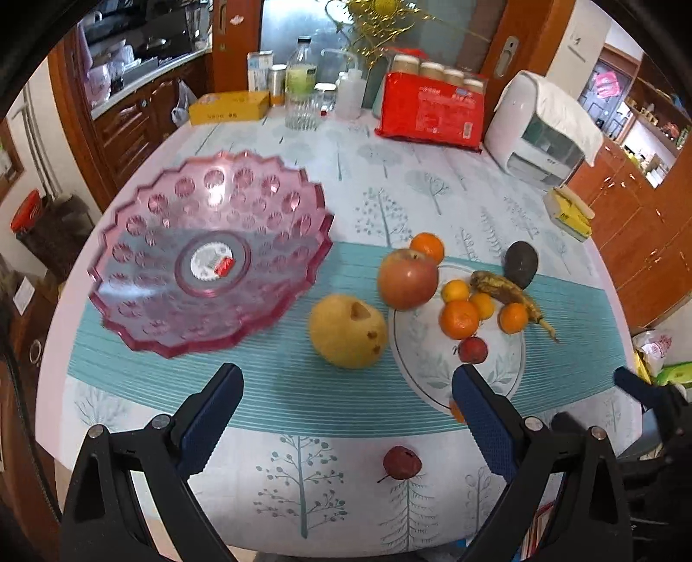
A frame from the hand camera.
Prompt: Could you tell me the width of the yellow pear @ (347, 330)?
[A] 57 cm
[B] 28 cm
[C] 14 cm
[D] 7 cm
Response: D

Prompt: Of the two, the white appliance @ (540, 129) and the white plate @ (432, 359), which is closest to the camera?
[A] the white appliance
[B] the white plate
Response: B

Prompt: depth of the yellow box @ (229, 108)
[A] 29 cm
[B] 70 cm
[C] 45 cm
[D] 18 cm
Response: C

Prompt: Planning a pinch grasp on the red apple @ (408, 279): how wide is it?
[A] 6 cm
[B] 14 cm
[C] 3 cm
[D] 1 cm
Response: A

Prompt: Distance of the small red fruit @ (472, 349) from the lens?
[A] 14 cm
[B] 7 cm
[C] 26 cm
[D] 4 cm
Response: C

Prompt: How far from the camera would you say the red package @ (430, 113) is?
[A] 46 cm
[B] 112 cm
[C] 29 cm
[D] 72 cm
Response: A

